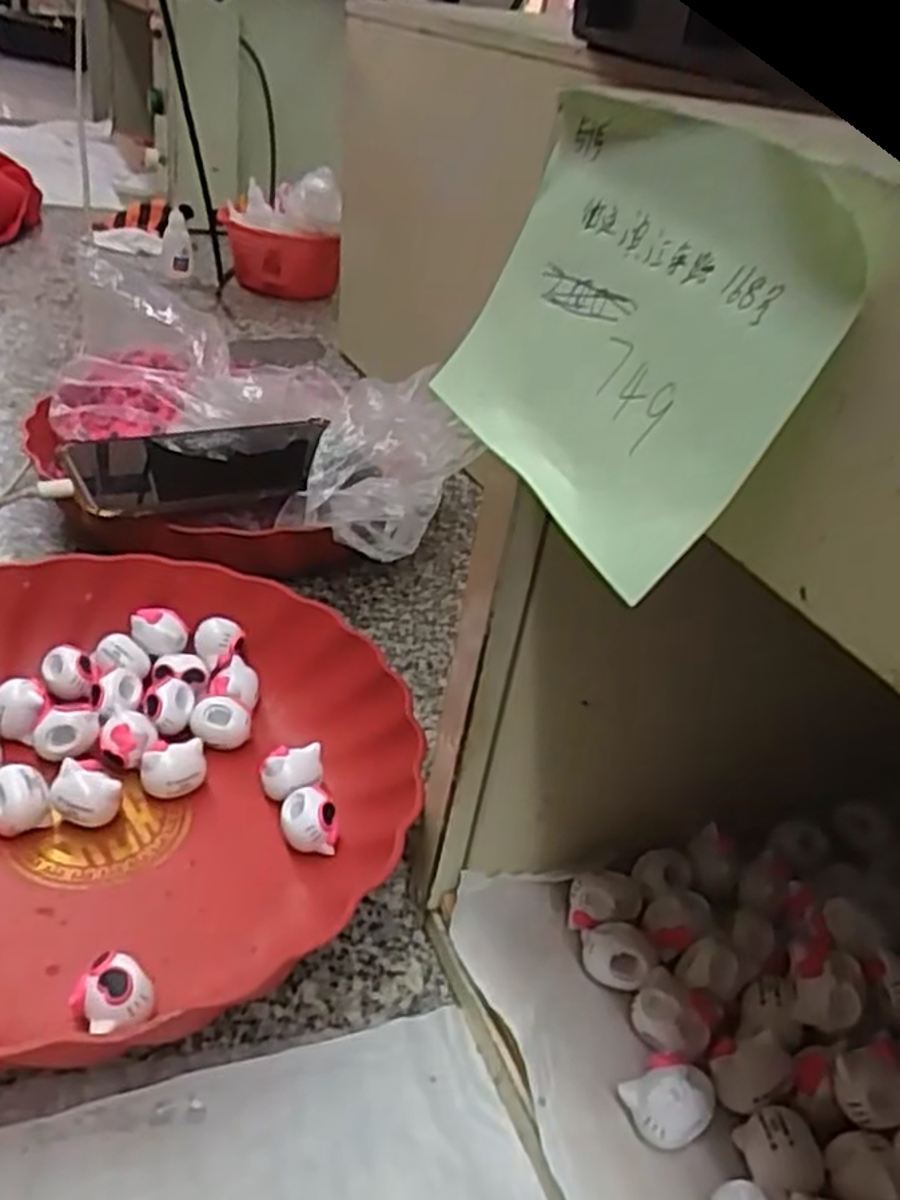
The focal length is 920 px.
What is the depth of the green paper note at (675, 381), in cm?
17.6
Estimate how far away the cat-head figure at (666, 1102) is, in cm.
27.1
